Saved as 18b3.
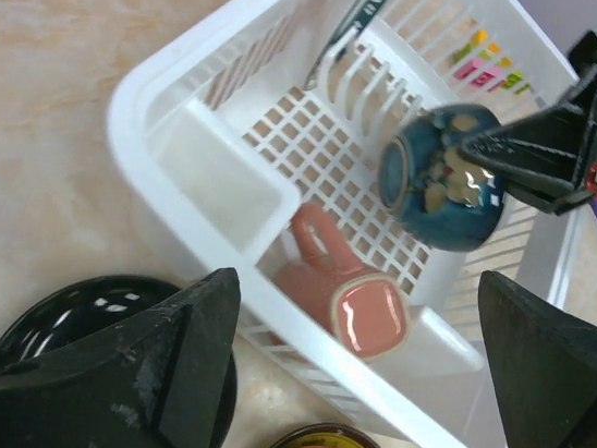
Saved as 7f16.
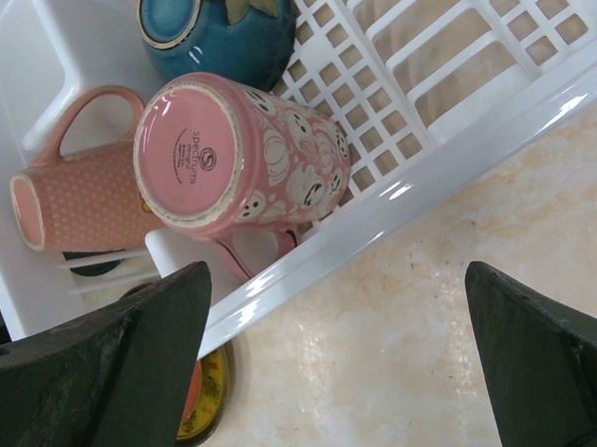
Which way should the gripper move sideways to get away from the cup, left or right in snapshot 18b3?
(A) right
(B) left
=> (B)
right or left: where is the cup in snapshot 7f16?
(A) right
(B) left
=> (B)
